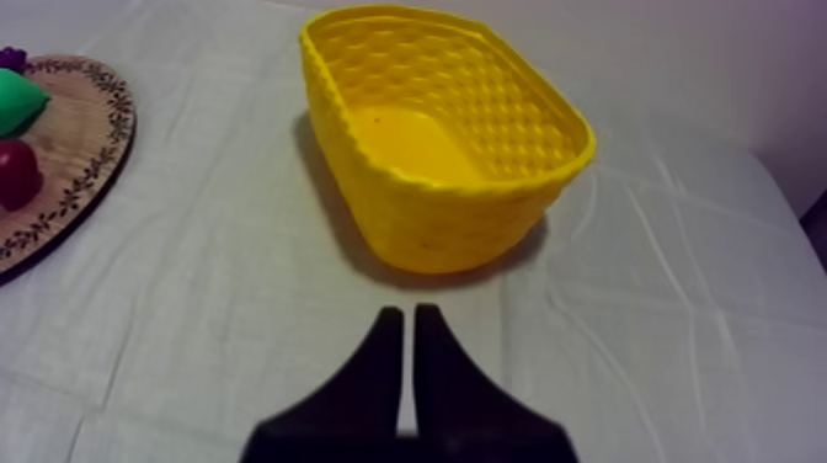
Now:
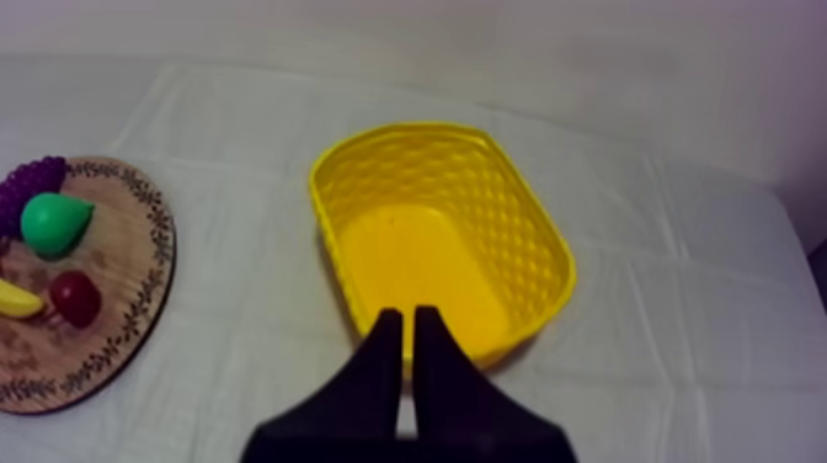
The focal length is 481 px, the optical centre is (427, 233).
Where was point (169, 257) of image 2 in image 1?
[126, 137]
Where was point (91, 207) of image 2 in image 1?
[47, 98]
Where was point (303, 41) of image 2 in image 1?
out of view
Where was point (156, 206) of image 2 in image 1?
[119, 93]
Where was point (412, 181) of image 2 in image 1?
[402, 80]
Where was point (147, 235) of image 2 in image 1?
[104, 118]
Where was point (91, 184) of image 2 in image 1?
[51, 78]
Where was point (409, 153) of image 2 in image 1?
[401, 44]
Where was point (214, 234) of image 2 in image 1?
[180, 122]
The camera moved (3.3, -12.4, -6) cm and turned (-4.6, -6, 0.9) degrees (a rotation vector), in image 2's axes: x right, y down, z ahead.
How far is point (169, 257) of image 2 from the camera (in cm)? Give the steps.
Same point in image 1: (126, 137)
Lens distortion: too large to triangulate
Depth by eye: about 40.1 cm
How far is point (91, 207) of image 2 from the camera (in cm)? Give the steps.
Same point in image 1: (47, 98)
Lens distortion: too large to triangulate
Depth by eye: about 42.2 cm
